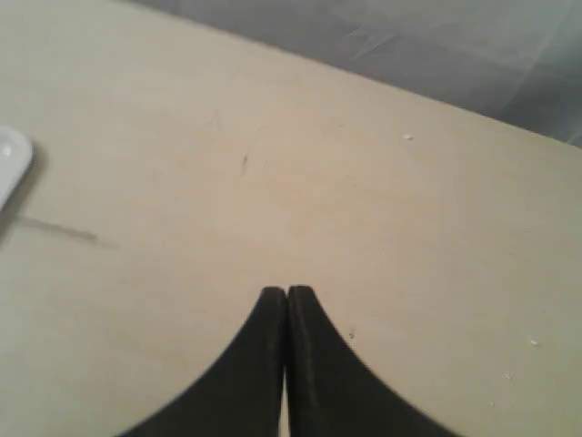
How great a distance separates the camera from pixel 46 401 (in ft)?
0.90

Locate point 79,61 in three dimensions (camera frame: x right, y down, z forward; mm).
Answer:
(-207, -136, 445)

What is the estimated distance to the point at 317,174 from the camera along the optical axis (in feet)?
1.40

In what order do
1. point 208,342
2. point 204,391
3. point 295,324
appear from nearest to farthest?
point 204,391
point 295,324
point 208,342

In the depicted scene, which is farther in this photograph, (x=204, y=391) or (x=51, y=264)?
(x=51, y=264)

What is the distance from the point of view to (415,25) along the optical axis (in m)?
0.56

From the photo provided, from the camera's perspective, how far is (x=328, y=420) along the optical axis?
0.205 ft

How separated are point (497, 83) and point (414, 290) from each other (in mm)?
363

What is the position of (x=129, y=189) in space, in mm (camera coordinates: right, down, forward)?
(-132, -8, 372)

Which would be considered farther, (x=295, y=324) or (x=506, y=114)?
(x=506, y=114)

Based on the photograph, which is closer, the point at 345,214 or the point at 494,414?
the point at 494,414

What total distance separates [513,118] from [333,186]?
0.36 metres

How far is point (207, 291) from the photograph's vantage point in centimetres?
33.7

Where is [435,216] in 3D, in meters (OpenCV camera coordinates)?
(0.139, 0.016, 0.429)

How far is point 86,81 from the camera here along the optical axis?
431mm

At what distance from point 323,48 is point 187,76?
232 mm

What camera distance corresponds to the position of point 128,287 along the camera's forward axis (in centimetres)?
32.6

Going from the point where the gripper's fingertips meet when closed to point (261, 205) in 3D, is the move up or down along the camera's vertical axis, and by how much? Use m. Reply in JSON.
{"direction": "up", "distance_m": 0.027}

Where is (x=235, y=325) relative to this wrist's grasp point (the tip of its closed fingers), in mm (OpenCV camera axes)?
(-39, 60, 208)

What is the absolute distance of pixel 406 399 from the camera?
1.073ft

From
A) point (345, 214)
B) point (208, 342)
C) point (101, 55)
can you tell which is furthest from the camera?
point (101, 55)

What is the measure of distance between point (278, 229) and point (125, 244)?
0.402ft

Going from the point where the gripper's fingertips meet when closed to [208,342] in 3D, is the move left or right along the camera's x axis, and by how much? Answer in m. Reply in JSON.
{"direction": "left", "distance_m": 0.057}

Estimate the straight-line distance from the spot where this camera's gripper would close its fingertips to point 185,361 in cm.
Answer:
21.4

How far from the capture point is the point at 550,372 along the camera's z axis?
36.6 centimetres

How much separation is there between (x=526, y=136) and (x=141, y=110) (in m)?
0.43

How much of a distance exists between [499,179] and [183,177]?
12.82 inches
